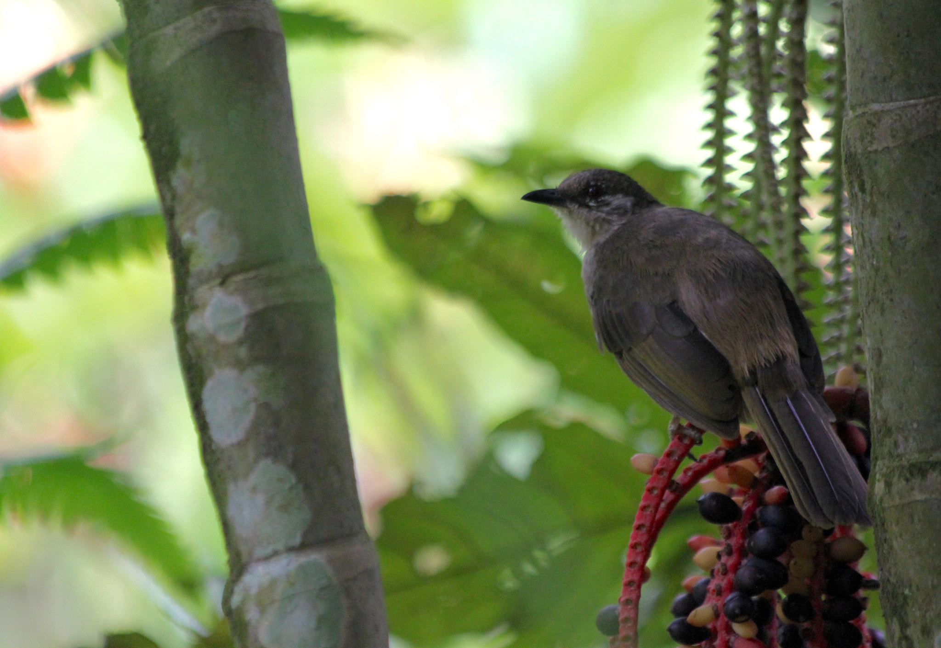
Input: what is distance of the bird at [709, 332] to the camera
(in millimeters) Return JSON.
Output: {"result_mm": 594}
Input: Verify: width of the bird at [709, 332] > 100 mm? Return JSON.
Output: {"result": false}
